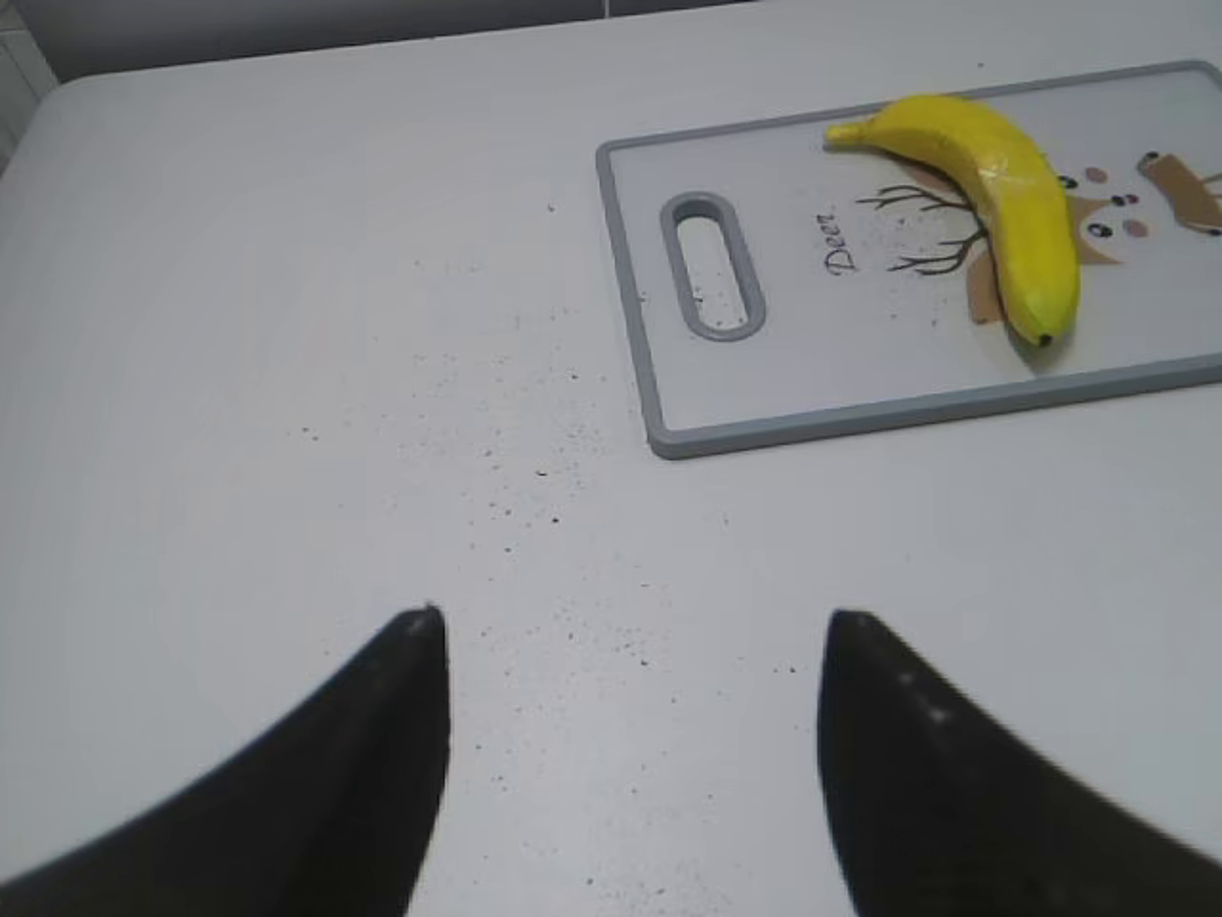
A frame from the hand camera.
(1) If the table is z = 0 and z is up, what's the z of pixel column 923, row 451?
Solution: 0.0 in
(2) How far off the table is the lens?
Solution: 13.1 in
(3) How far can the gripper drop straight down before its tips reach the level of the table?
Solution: 8.6 in
